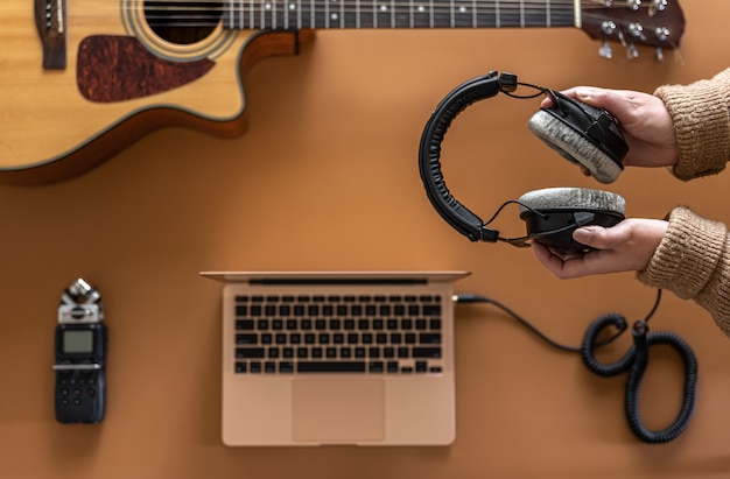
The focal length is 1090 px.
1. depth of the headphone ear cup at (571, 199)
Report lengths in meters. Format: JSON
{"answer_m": 1.14}
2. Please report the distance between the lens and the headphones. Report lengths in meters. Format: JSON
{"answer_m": 1.15}
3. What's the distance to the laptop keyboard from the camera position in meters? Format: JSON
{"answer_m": 1.41}
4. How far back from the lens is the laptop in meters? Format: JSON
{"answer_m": 1.41}
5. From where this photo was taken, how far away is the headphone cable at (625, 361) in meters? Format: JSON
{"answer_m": 1.42}
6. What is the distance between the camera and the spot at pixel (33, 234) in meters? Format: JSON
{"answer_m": 1.45}
